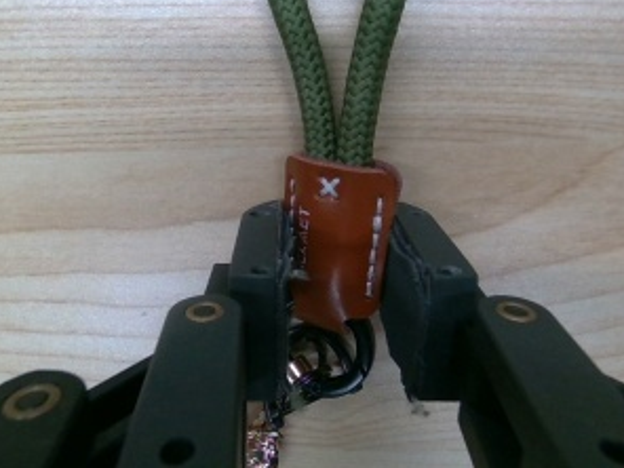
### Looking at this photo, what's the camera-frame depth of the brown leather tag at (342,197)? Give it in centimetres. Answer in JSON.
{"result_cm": 8}

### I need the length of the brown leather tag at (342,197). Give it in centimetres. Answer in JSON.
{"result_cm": 3}

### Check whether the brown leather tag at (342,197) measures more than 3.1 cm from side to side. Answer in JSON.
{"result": false}

